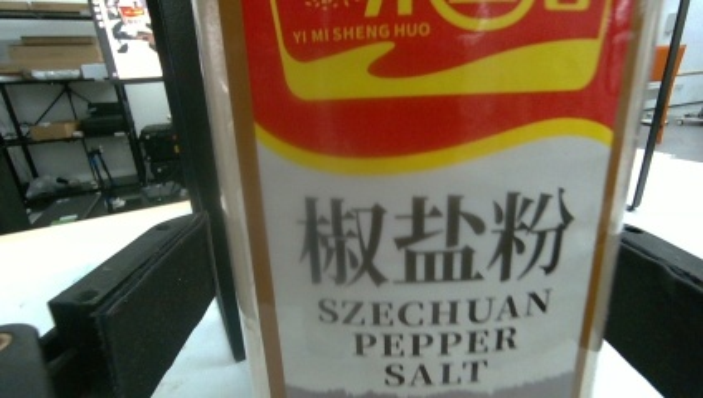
nearest to cam (the spot at pixel (131, 155)|the spot at pixel (191, 78)) = spot at pixel (191, 78)
depth reading for the spot at pixel (620, 339) (cm) = 7.3
distant one of the spot at pixel (262, 62), the spot at pixel (80, 161) = spot at pixel (80, 161)
closer one (the spot at pixel (159, 115), the spot at pixel (286, 286)) = spot at pixel (286, 286)
